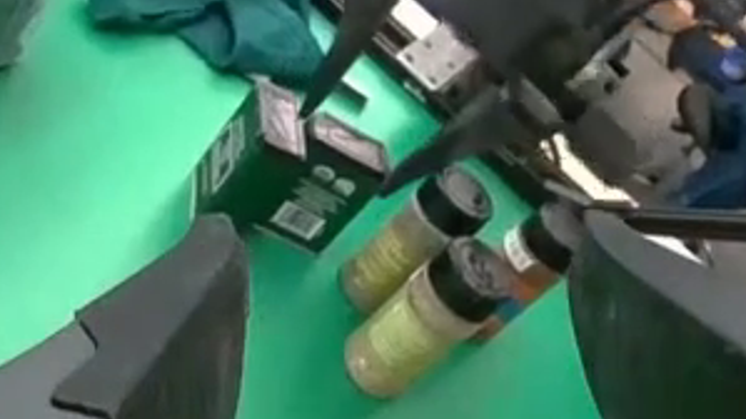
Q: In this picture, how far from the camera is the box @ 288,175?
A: 474 mm
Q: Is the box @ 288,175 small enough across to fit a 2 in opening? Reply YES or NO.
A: NO
